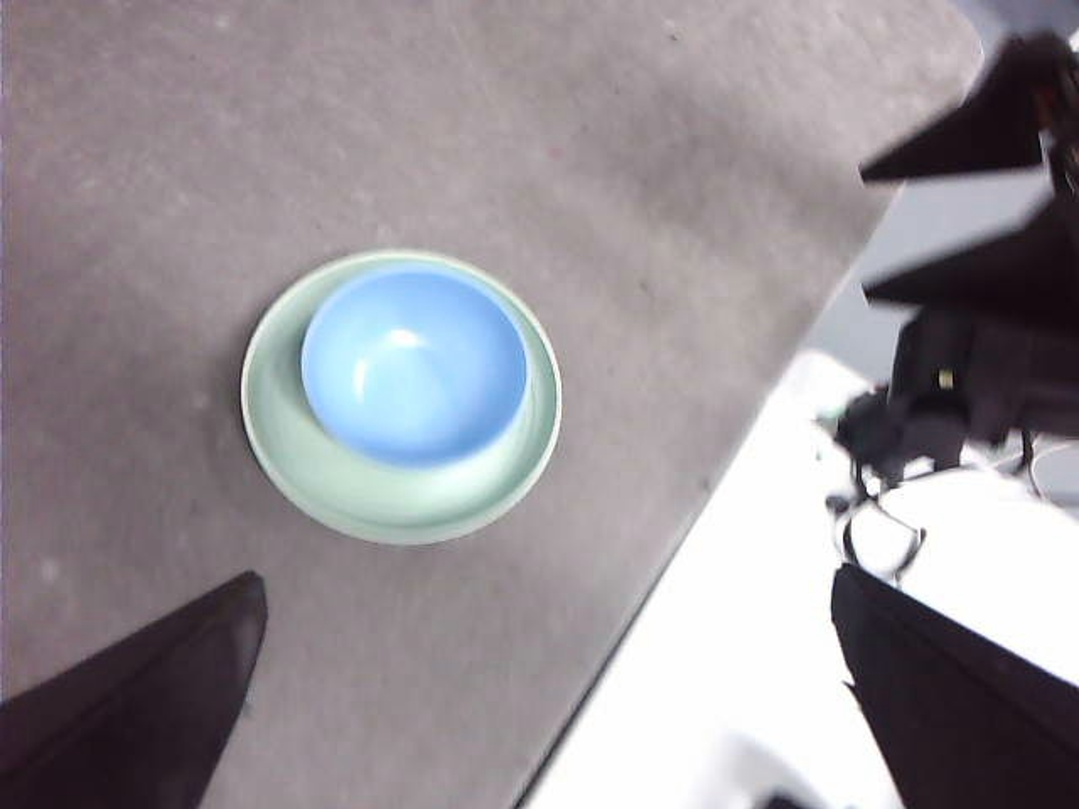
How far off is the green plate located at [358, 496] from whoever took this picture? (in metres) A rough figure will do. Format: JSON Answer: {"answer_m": 0.47}
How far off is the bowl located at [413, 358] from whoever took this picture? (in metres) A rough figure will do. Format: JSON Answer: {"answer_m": 0.52}
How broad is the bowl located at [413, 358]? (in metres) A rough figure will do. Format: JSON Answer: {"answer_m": 0.14}
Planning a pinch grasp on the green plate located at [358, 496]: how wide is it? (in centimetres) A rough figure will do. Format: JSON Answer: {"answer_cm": 20}
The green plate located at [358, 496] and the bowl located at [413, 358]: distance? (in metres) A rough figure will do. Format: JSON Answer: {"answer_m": 0.10}
